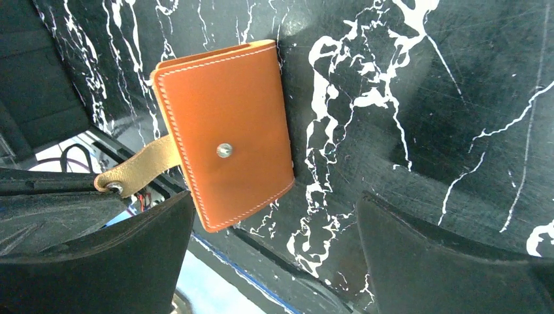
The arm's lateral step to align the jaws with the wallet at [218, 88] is 3.0 cm left.
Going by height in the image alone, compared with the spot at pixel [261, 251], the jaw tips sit higher.
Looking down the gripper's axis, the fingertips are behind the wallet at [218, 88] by 4.8 cm.
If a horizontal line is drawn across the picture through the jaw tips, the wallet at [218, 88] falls above it.
